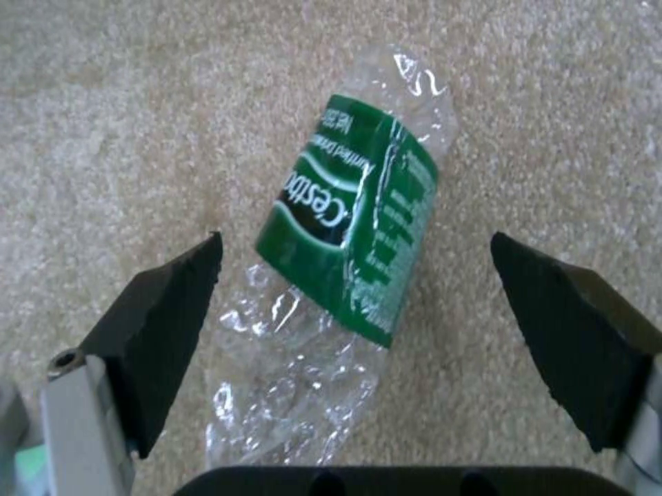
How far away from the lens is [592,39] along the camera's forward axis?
16.6 centimetres

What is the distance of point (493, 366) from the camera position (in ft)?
0.431

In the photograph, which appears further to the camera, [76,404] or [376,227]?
[376,227]

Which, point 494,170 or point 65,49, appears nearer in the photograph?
point 494,170

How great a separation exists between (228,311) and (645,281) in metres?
0.175

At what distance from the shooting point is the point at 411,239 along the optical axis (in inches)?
4.47

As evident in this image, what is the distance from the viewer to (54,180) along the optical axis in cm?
19.7

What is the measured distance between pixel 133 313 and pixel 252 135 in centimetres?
11.8

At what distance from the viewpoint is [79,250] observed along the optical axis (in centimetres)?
17.9

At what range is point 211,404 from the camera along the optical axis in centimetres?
14.4

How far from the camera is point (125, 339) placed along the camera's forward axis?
7.2 centimetres

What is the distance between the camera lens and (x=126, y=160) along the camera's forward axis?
192 mm

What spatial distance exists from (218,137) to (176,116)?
32 millimetres

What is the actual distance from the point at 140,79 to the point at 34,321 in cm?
11.8

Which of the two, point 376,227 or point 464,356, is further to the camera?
point 464,356

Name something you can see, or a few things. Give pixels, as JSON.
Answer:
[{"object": "crushed clear plastic bottle", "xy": [344, 235]}]

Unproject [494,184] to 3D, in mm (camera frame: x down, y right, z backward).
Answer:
(-21, 74, -152)

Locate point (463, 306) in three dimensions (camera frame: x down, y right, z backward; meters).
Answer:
(0.019, 0.055, -0.139)
